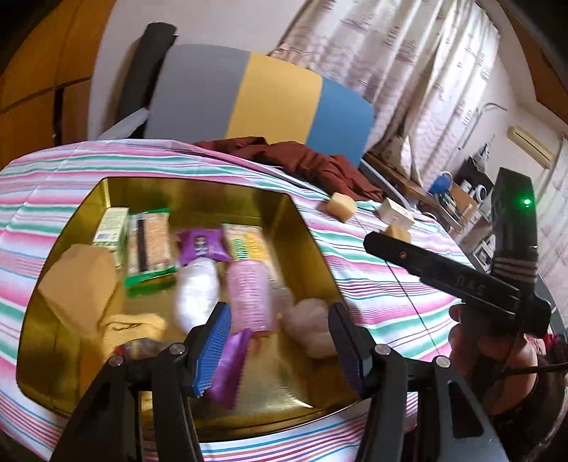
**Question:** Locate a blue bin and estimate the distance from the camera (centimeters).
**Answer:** I don't see a blue bin.

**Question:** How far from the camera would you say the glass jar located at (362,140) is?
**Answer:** I can't see the glass jar here.

